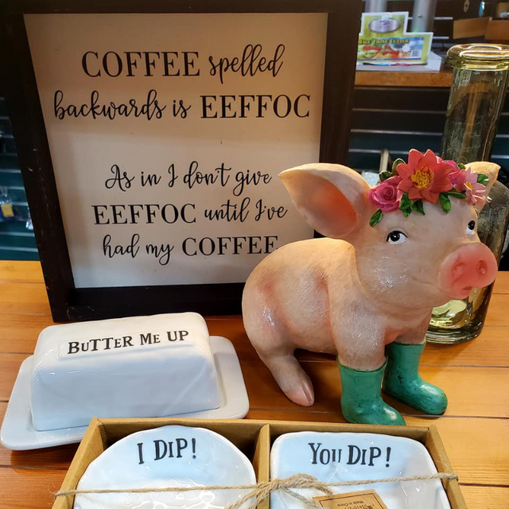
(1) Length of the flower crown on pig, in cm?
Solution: 9.6 cm
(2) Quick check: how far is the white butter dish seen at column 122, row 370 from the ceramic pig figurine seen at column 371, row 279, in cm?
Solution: 23.7 cm
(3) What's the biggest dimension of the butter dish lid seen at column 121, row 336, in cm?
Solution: 15.8 cm
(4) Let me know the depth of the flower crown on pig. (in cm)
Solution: 63.1 cm
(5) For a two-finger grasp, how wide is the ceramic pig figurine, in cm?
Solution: 24.4 cm
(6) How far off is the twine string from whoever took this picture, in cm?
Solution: 62.8 cm
